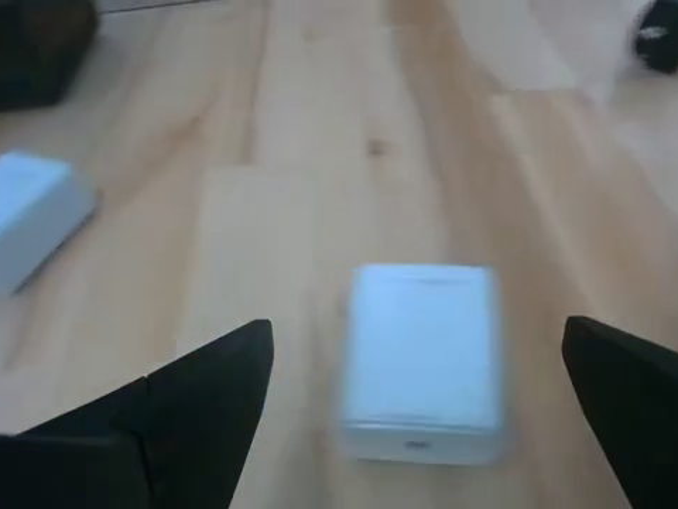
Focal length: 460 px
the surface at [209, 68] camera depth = 10 in
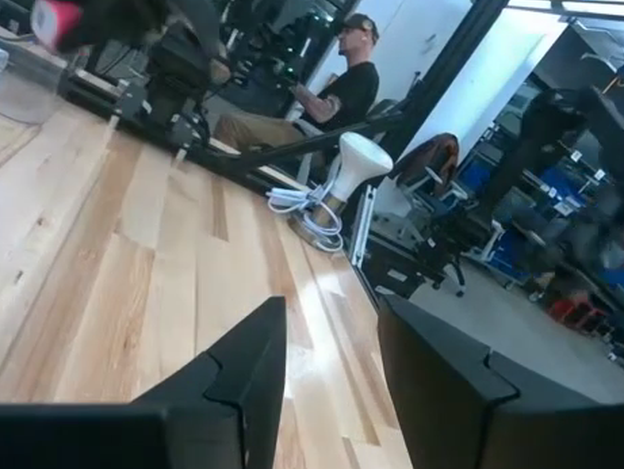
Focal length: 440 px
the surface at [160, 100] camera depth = 26 in
